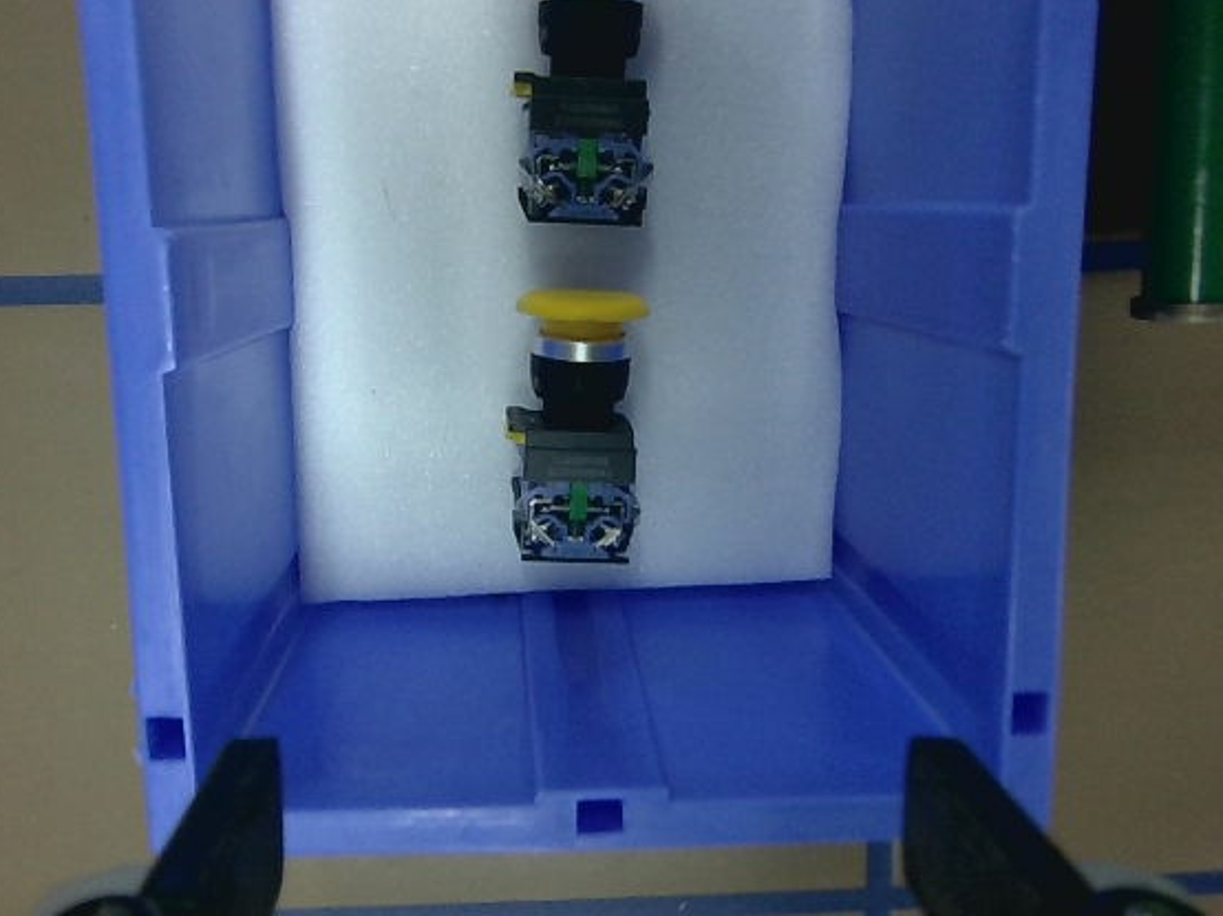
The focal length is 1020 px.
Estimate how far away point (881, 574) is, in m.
0.291
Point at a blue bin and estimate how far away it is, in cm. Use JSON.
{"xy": [689, 716], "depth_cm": 26.5}
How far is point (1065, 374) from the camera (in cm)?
21.3
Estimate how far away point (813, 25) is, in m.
0.303
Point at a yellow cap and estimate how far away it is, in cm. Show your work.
Position in the image: (572, 314)
Opposite edges: (533, 315), (645, 315)
Size in pixels = 645 − 533 = 112 px
Physical size ≈ 3.2 cm
Distance = focal length × physical size ÷ size in pixels = 1020 × 3.2 ÷ 112 = 29.1 cm
